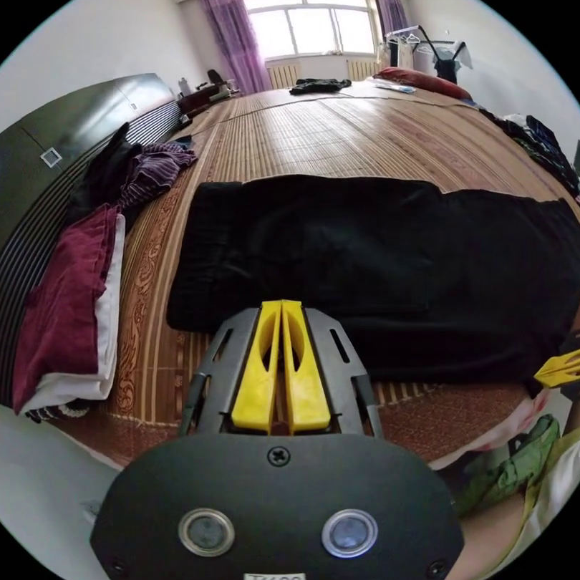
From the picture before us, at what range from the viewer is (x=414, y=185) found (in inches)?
15.26

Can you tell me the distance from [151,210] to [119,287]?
366 mm

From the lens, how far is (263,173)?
0.577 meters

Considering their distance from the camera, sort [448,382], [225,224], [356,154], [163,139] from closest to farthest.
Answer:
[448,382] → [225,224] → [356,154] → [163,139]

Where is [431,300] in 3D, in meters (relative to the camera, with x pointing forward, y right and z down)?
(0.268, 0.216, 0.012)

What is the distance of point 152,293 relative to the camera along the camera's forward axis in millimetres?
391

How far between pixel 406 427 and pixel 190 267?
414mm

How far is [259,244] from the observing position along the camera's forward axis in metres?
0.330

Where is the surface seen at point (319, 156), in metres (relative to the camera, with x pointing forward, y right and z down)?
(0.593, 0.102, -0.441)

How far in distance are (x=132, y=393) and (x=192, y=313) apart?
21.0 cm

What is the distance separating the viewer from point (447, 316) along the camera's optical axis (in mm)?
249

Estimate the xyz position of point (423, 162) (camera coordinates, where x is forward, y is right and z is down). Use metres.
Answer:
(0.527, 0.452, -0.434)

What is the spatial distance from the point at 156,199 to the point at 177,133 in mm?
1654

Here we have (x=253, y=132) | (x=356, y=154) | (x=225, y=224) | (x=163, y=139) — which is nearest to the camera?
(x=225, y=224)

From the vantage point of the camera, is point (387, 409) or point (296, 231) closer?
point (387, 409)

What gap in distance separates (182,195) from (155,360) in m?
0.561

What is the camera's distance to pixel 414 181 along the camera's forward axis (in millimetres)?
383

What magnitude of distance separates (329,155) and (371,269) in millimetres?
509

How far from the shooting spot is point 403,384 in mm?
244

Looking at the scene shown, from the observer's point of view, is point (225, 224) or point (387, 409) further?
point (225, 224)

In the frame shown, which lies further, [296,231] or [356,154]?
[356,154]

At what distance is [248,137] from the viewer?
2.638 ft

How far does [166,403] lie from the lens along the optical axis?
26.5cm
